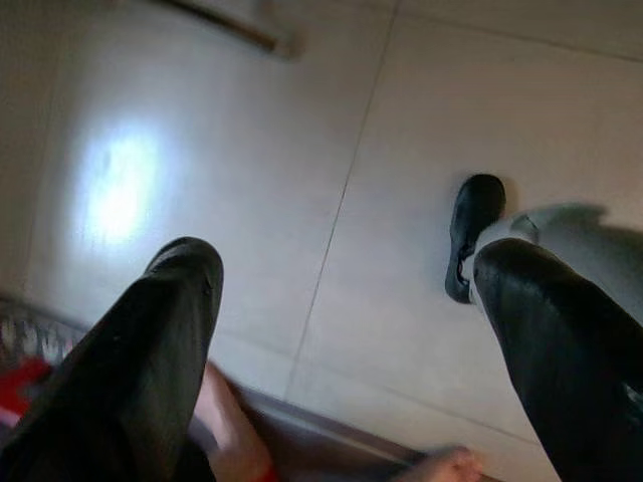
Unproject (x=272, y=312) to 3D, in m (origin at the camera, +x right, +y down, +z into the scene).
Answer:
(-0.087, 0.123, 0.681)

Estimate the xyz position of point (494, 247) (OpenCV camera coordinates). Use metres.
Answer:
(0.043, 0.002, 0.103)

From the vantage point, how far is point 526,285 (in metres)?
0.080

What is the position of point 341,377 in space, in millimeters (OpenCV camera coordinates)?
(25, 227, 672)

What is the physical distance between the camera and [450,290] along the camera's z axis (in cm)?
60.5

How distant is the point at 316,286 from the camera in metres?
0.667

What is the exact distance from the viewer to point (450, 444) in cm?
64.4

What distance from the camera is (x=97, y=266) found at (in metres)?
0.742

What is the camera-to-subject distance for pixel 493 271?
9.6 centimetres

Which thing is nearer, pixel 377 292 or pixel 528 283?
pixel 528 283

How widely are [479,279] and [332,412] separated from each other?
2.061 ft

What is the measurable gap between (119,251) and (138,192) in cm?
11.4

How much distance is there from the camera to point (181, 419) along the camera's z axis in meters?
0.077

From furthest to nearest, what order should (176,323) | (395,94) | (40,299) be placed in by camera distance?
(40,299)
(395,94)
(176,323)

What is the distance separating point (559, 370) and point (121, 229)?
76.4 centimetres

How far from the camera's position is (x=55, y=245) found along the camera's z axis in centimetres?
76.4

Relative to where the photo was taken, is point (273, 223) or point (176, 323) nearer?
point (176, 323)

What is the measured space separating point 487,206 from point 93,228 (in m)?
0.659

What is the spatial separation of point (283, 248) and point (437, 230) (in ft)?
0.793

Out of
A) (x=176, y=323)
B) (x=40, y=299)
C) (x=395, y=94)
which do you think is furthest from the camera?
(x=40, y=299)

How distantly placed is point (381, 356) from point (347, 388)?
77 mm

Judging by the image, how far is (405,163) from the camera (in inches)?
24.00

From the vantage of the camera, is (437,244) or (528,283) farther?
(437,244)
